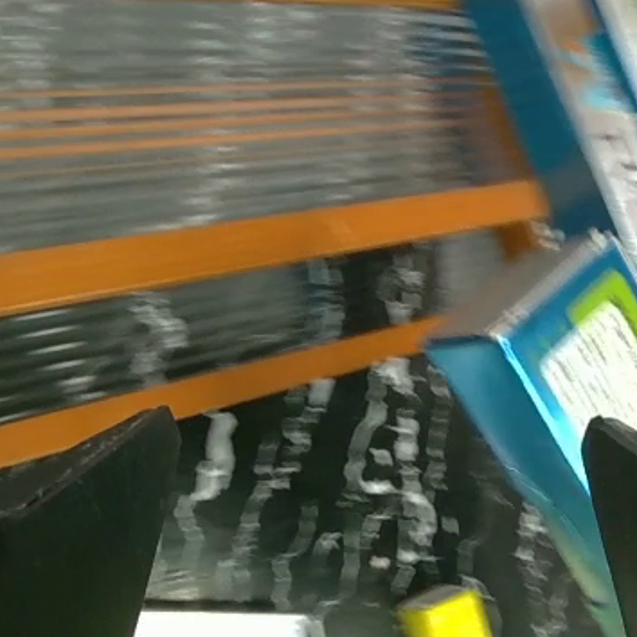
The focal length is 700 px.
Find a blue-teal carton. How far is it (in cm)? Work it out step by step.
Position in the image: (589, 146)
Edges: (523, 147), (628, 100)
Span in pixels = √((628 − 523)² + (147 − 100)²) = 115 px
Real span ≈ 6.0 cm
Depth = focal length × real span ÷ span in pixels = 700 × 6.0 ÷ 115 = 36.5 cm
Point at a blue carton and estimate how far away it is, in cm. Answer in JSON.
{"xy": [625, 11], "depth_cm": 38.1}
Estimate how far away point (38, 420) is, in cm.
35.7
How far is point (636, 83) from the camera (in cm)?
37.1
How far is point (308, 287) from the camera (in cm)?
47.4
